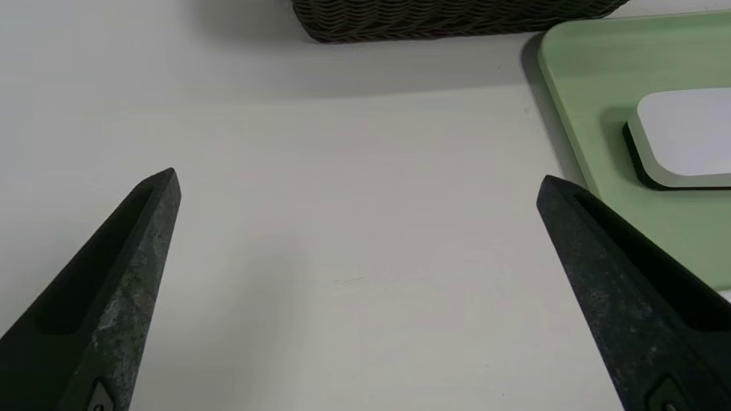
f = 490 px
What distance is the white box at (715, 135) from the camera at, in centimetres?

29.6

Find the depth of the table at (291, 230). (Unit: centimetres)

28.2

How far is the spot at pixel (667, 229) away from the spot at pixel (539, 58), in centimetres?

13.7

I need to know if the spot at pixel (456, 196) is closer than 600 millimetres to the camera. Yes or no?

Yes

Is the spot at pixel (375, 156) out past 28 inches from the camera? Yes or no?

No

